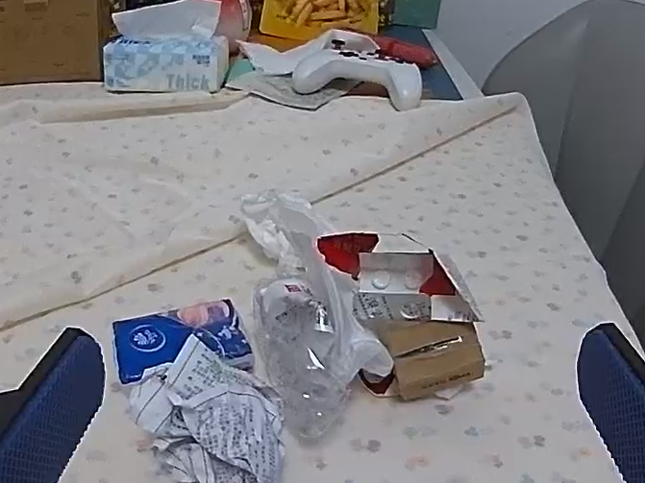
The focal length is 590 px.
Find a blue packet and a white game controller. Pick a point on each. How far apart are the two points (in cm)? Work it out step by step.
Blue packet: pixel (146, 342), depth ≈ 30.4 cm
White game controller: pixel (328, 64), depth ≈ 70.7 cm
Difference across the image ≈ 23.9 cm
Depth difference = 70.7 - 30.4 = 40.3 cm
Straight-line distance = √(difference across the image² + depth difference²) = √(23.9² + 40.3²) = 46.9 cm
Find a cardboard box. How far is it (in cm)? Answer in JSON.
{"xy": [39, 38], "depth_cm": 66.7}
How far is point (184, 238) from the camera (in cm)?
41.0
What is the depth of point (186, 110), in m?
0.634
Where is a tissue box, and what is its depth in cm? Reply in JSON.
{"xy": [136, 64], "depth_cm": 65.6}
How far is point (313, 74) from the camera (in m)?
0.704
